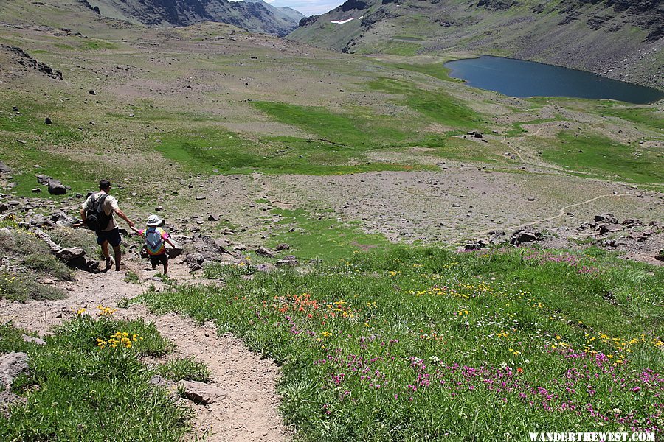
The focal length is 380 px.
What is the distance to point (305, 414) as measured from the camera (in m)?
6.86

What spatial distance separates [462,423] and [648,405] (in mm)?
3543

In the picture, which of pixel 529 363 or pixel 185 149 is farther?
pixel 185 149

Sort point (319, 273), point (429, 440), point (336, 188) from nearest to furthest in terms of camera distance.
1. point (429, 440)
2. point (319, 273)
3. point (336, 188)

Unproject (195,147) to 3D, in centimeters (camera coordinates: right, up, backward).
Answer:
(-1738, 937, -4906)

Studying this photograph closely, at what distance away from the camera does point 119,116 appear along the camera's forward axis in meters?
55.5

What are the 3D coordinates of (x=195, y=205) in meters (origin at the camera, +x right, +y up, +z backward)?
(-11.99, 1.40, -33.84)

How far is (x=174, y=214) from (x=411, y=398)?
1118 inches

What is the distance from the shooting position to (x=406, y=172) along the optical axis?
48.4 m

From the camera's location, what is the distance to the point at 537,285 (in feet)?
49.5

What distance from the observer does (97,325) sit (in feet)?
28.1

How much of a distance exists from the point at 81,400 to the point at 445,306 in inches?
401

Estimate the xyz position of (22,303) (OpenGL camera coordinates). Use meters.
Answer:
(-8.57, -2.28, -10.64)

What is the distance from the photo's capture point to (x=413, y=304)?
13.0 metres

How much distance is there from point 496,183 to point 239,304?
41764mm

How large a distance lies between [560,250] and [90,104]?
62.5 meters

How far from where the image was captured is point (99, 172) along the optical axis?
36.7m

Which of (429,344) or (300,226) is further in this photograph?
(300,226)

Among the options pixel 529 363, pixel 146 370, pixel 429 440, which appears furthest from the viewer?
pixel 529 363

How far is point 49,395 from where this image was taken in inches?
249

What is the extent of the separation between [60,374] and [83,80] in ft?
259

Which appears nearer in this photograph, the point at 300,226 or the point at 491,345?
the point at 491,345

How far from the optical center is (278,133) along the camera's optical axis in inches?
2398
